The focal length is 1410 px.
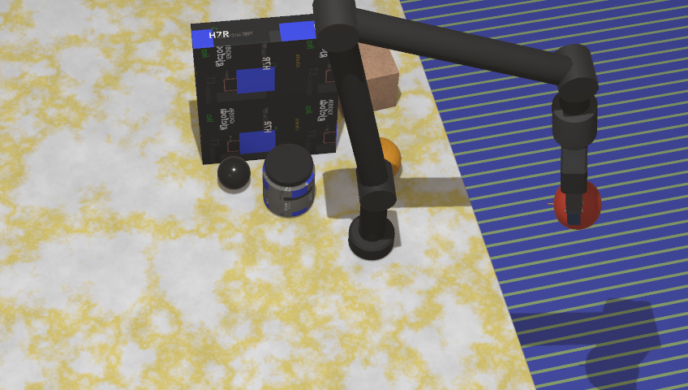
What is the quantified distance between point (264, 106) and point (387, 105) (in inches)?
11.02

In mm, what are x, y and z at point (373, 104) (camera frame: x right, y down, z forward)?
(52, -160, 2502)

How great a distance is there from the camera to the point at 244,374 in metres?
2.21

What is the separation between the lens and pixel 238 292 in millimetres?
2298

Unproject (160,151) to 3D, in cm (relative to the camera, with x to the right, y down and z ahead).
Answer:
(-31.9, -7.5, 245.4)

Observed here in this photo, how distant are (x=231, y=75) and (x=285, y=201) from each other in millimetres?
233

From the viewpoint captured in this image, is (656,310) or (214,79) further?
(656,310)

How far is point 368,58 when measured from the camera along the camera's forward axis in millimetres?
2464

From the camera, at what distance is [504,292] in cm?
317.0

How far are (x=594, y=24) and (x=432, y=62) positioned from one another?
44.3 centimetres

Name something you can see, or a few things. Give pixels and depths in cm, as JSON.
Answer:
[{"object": "ball", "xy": [234, 173], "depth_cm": 237.0}, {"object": "jar", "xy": [288, 180], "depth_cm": 230.3}]

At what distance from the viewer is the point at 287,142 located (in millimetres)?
2421

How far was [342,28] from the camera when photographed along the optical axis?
1865 millimetres

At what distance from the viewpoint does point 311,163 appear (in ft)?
7.62

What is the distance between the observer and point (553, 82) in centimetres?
203.3

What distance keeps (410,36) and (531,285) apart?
1.37 m

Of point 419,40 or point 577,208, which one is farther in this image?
point 577,208

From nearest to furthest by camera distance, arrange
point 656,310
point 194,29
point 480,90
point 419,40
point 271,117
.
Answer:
point 419,40
point 194,29
point 271,117
point 656,310
point 480,90
